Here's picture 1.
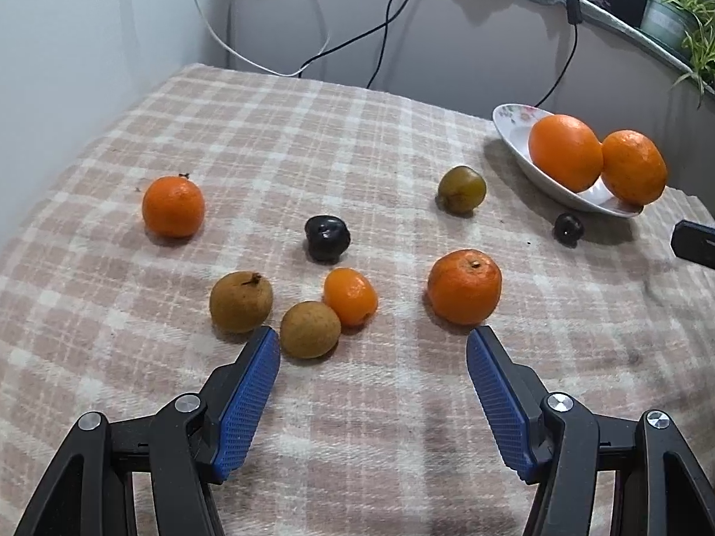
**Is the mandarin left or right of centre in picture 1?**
right

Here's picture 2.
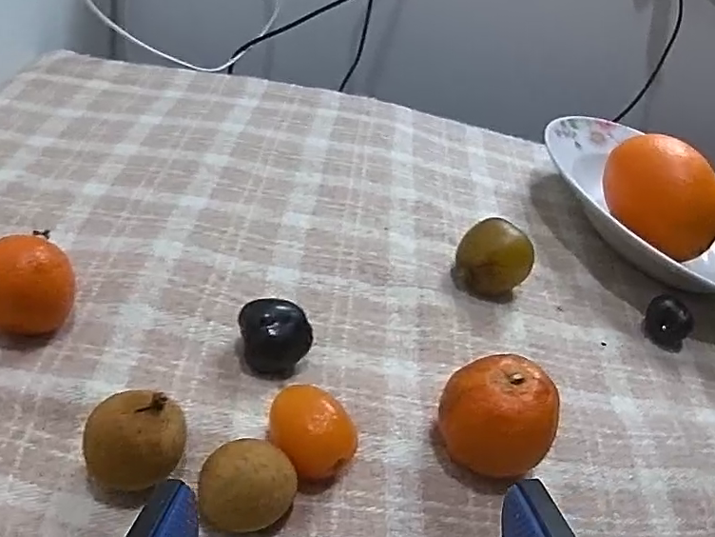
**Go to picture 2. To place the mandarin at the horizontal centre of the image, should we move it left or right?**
left

